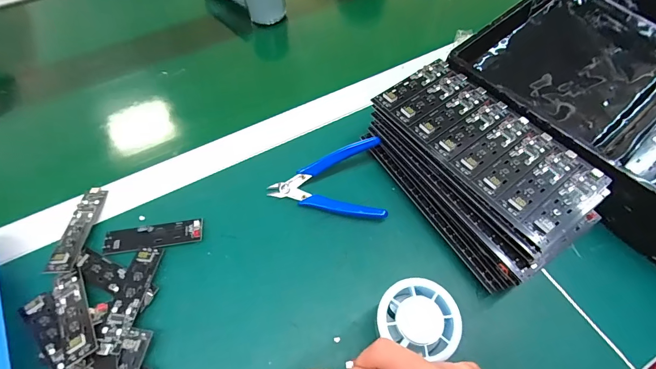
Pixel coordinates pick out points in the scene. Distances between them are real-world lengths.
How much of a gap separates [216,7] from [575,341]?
63.8cm

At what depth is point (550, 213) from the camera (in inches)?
11.06

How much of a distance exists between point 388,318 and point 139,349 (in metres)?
0.20

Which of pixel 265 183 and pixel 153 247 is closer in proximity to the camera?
pixel 153 247

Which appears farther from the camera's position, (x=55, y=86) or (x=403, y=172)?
(x=55, y=86)

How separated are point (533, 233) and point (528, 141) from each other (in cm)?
9.5

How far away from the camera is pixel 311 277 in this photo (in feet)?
1.04

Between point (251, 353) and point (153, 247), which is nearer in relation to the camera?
point (251, 353)

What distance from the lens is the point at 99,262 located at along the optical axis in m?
0.32

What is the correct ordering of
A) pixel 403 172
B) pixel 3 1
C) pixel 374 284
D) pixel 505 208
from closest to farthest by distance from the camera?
pixel 505 208, pixel 374 284, pixel 403 172, pixel 3 1

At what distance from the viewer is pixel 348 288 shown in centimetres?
31.1

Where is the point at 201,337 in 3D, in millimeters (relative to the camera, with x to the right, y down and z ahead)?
(-106, 128, 291)

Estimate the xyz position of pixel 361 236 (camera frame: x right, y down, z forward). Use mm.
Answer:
(33, 50, 339)

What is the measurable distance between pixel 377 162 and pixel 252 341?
0.21 m

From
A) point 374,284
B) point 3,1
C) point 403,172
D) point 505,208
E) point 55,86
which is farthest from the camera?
point 55,86

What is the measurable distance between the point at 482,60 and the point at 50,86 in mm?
1244

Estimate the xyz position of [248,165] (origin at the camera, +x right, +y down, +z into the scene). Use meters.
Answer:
(-0.089, -0.022, 0.389)

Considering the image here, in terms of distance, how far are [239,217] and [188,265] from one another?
64 mm

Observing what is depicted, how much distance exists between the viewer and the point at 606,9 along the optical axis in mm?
460

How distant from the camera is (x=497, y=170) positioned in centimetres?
30.2

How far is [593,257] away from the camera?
330 millimetres

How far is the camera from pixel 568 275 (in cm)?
32.2

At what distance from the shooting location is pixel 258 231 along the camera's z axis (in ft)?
1.12
